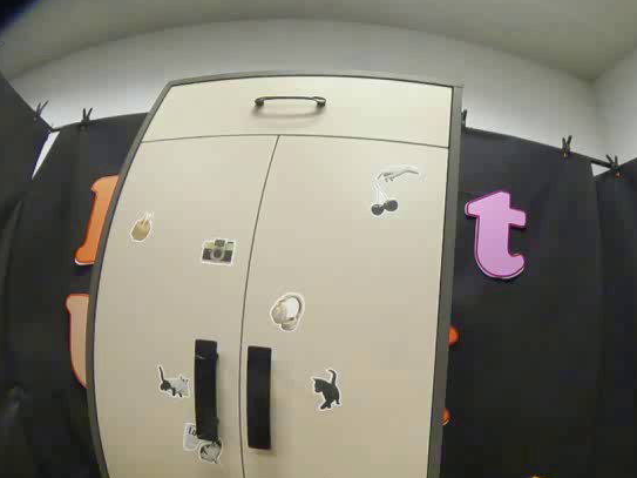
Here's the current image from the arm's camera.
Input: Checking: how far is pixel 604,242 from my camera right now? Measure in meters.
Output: 0.993
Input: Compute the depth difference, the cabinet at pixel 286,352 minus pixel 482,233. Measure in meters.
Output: -0.514
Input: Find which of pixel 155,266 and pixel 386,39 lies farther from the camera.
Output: pixel 386,39
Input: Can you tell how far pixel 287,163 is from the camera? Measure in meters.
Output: 0.581
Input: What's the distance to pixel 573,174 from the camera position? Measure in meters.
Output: 1.066
